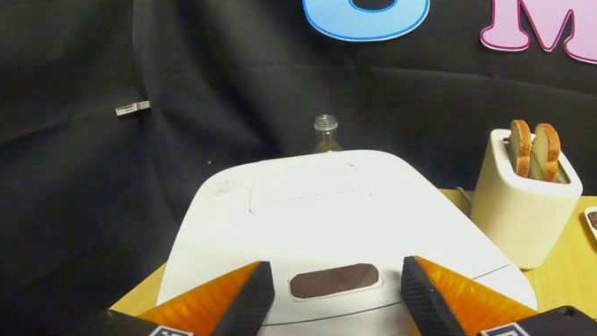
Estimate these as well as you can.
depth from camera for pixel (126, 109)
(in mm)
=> about 683mm
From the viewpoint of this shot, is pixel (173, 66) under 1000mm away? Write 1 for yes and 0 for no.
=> 1
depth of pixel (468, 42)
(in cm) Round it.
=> about 44cm
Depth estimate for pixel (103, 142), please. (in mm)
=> about 647mm
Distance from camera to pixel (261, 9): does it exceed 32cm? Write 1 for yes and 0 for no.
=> 1
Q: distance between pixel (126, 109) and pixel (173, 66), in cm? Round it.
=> about 19cm
